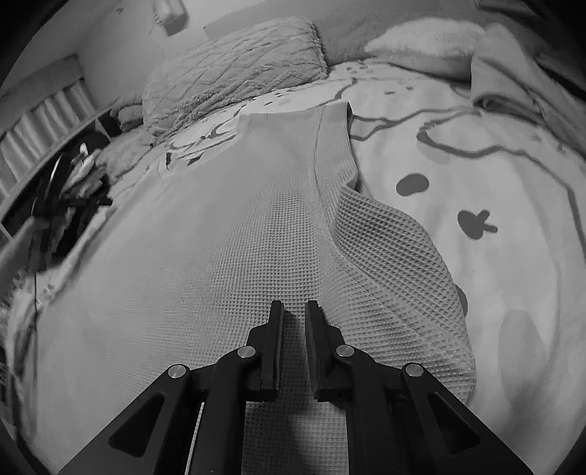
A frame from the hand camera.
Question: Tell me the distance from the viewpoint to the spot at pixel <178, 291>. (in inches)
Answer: 5.7 inches

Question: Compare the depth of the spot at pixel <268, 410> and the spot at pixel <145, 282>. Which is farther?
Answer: the spot at pixel <145, 282>

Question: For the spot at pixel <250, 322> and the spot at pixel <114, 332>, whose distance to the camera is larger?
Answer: the spot at pixel <114, 332>

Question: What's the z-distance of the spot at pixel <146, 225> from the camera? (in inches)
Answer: 8.9 inches

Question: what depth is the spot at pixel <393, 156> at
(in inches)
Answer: 6.2 inches

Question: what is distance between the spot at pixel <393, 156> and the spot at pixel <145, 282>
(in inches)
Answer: 9.1 inches

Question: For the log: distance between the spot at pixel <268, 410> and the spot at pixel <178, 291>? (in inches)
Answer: 4.1 inches

